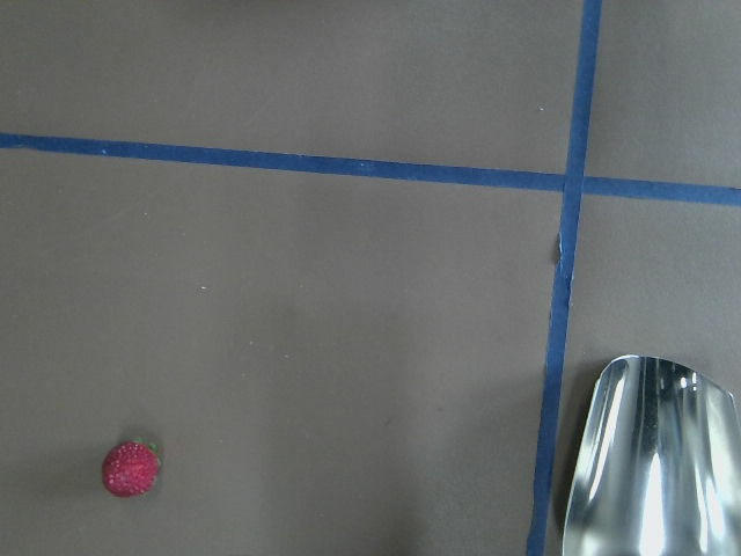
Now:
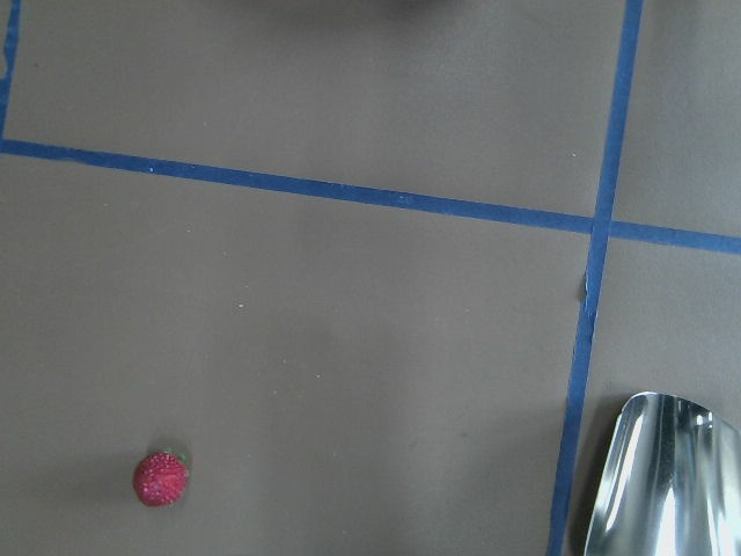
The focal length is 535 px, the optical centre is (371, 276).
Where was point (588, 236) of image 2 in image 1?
[561, 195]
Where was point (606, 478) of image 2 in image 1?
[586, 446]
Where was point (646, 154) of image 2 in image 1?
[618, 104]
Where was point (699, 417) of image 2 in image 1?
[683, 379]
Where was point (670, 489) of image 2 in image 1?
[656, 455]
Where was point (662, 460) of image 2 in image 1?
[647, 425]
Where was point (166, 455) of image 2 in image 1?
[134, 445]
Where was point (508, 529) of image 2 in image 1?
[490, 504]
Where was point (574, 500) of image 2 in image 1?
[557, 472]
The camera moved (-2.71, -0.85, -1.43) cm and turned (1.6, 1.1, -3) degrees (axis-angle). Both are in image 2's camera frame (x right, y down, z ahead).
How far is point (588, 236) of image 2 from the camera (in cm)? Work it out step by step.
Same point in image 1: (561, 195)
Lens distortion: small
With the camera's turn undone = (561, 195) rotated by (-1.6, -1.1, 3) degrees = (552, 220)
Parallax in x = 552 − 588 = -36 px
Pixels from centre = 552 − 371 = 181 px
Depth = (focal length × move right − pixels from centre × move ahead) ÷ parallax = (535 × (-2.71) − 181 × (-1.43)) ÷ (-36) = (-1449.85 − (-258.83)) ÷ (-36) = -1191.02 ÷ (-36) = 33.1 cm
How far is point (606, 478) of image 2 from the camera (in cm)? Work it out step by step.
Same point in image 1: (586, 446)
Lens distortion: small
With the camera's turn undone = (586, 446) rotated by (-1.6, -1.1, 3) degrees = (567, 472)
Parallax in x = 567 − 606 = -39 px
Pixels from centre = 567 − 371 = 196 px
Depth = (focal length × move right − pixels from centre × move ahead) ÷ parallax = (535 × (-2.71) − 196 × (-1.43)) ÷ (-39) = (-1449.85 − (-280.28)) ÷ (-39) = -1169.57 ÷ (-39) = 30.0 cm
